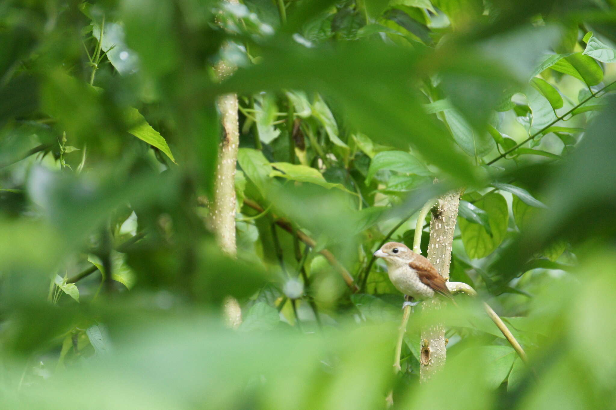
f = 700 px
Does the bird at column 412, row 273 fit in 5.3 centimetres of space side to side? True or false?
false
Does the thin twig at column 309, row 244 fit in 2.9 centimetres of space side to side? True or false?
true
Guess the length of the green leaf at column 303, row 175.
I make the green leaf at column 303, row 175 about 13.4 centimetres.
